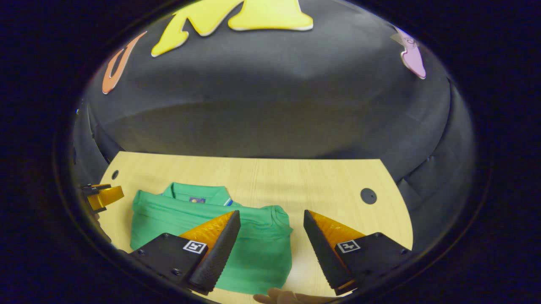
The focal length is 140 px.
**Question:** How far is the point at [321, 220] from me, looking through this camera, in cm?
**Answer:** Maybe 11.4 centimetres.

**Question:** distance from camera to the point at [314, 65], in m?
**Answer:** The depth is 0.182 metres.

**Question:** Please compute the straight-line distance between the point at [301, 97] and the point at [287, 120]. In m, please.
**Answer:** Estimated: 0.066 metres.

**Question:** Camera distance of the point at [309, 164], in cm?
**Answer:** It's about 35.8 centimetres away.

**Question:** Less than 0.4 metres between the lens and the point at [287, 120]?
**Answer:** Yes.

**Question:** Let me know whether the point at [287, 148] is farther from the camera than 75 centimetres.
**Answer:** No.

